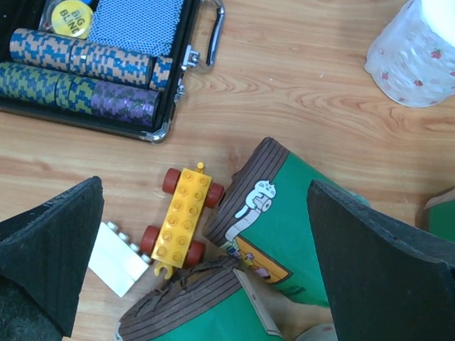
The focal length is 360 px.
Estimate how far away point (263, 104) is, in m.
0.43
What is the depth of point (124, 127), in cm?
38.0
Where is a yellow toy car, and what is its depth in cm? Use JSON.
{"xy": [182, 217], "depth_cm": 36.0}
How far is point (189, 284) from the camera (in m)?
0.28
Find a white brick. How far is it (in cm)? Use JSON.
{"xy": [118, 258], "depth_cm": 34.4}
